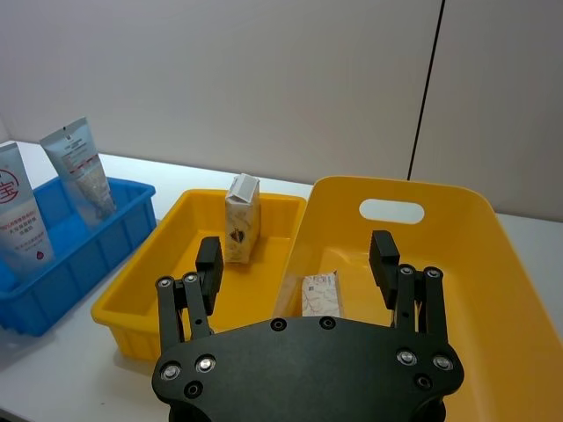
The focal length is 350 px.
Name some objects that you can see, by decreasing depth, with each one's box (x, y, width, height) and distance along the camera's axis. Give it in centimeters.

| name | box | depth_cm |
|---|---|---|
| white squeeze tube | [40, 118, 76, 110] | 44.6 |
| small yellow plastic bin | [91, 190, 214, 170] | 43.3 |
| small drink carton | [224, 173, 36, 91] | 42.0 |
| blue plastic basket | [0, 178, 156, 158] | 41.7 |
| white squeeze tube | [0, 143, 54, 135] | 40.6 |
| large yellow plastic bin | [274, 177, 289, 245] | 29.7 |

